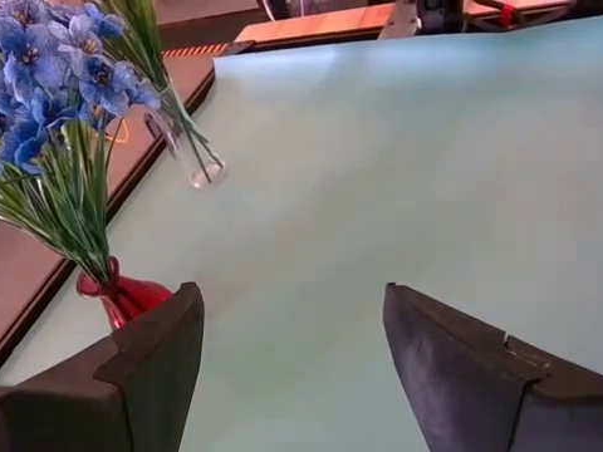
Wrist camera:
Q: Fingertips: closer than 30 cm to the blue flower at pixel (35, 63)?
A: yes
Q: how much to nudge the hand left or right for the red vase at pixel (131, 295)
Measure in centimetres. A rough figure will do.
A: left 13 cm
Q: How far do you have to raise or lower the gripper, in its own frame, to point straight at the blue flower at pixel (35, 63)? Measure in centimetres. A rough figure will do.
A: up 6 cm
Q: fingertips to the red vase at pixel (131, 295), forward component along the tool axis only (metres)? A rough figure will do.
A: approximately 0.24 m
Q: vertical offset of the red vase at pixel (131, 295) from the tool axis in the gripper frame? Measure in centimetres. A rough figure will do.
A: down 13 cm
